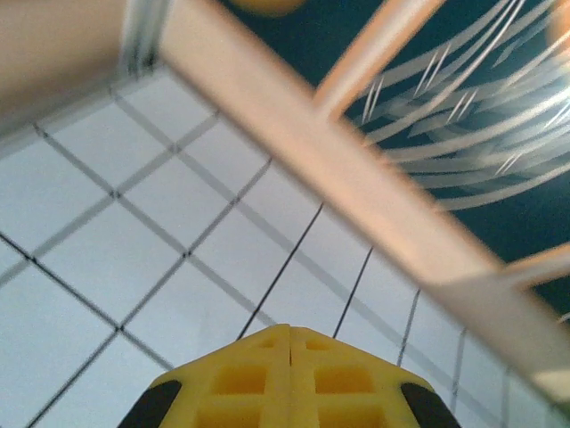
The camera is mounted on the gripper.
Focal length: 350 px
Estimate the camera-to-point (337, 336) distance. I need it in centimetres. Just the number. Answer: 43.2
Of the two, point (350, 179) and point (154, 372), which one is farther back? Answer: point (350, 179)
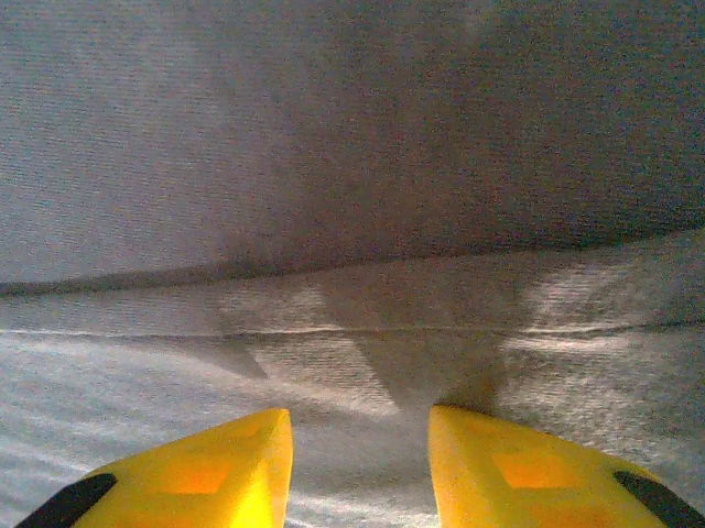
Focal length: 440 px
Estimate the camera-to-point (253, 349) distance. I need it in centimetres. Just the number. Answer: 9.6
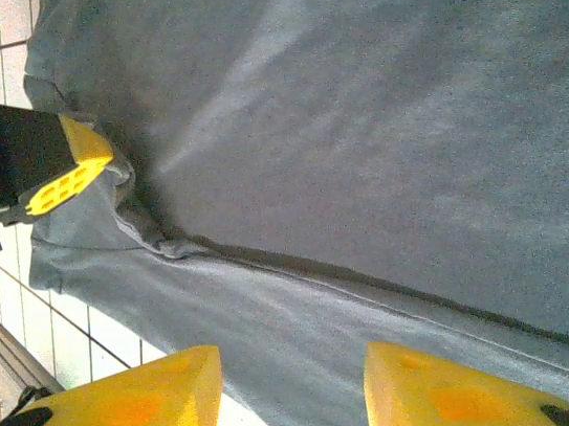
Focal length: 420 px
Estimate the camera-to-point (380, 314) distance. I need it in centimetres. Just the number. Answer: 20.1
